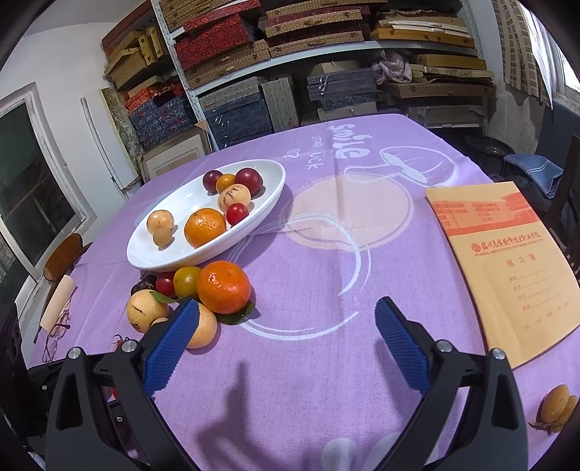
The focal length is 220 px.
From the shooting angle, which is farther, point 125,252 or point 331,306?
point 125,252

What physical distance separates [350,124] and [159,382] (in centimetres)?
61.1

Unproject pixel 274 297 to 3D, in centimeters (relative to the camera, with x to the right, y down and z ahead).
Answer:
(-1.1, 5.2, 19.0)

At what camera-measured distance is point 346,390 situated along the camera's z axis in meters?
0.116

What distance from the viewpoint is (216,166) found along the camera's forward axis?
0.542 meters

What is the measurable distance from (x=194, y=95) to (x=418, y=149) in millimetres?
1359

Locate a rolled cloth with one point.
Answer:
[58, 301]

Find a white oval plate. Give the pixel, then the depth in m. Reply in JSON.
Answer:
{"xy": [254, 225], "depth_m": 0.229}

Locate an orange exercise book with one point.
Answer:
[508,261]

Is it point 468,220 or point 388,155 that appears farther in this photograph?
point 388,155

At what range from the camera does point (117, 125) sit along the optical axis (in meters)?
1.143

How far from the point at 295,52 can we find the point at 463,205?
1223 millimetres

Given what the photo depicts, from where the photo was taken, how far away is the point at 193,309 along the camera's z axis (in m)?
0.103

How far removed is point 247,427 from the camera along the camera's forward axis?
0.109m

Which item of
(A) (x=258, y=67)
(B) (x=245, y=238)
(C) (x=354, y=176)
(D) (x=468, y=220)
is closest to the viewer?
(D) (x=468, y=220)

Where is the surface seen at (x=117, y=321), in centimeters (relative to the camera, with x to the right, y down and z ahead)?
(-22.3, 11.1, 21.7)

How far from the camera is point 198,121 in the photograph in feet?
4.022

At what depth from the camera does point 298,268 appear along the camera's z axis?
20.7 cm

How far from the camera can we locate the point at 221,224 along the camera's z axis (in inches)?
9.04
